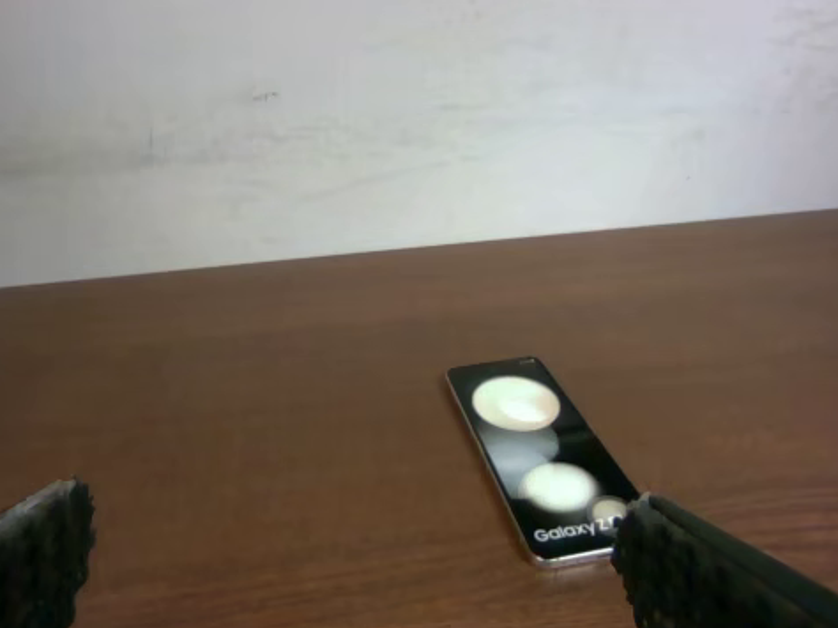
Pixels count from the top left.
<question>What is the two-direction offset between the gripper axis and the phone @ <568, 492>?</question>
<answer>You'd move 11 centimeters right and 15 centimeters down.</answer>
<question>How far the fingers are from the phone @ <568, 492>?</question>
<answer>Something like 25 centimeters.</answer>
